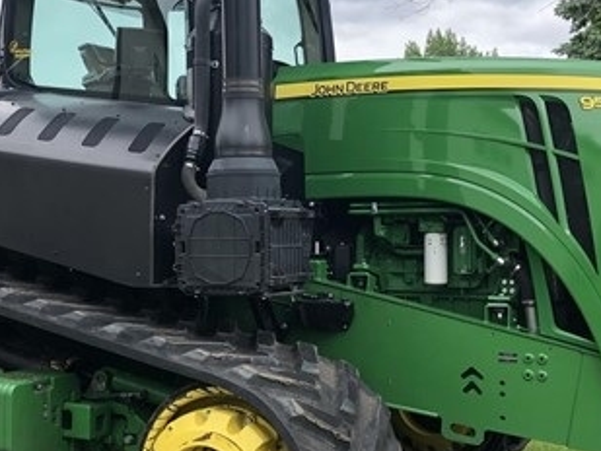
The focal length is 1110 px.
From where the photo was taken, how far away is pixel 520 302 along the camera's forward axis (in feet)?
15.6

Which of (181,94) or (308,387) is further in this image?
(181,94)

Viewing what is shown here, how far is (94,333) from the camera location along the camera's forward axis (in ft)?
14.2

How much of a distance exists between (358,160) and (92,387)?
155 centimetres

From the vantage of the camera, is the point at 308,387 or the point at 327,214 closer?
the point at 308,387

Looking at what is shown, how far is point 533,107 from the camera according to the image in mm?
4660

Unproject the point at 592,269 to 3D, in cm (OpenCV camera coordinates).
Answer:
(118, 18, 453)

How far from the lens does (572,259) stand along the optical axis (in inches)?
179

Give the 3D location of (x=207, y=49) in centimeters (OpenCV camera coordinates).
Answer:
(-38, -71, 451)

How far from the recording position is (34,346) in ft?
16.4

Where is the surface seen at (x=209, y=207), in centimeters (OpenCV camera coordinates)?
(-35, -7, 421)

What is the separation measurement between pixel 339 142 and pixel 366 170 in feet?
0.62

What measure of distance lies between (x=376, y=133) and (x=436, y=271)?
0.67 m

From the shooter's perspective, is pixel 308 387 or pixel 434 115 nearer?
pixel 308 387

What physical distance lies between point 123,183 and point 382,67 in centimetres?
132

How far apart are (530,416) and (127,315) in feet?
5.65

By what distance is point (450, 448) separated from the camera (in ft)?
21.0

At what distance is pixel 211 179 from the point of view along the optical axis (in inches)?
170

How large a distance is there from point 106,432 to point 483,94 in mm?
2159

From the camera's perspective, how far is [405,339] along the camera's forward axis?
4.84 metres

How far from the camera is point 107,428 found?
15.5 feet
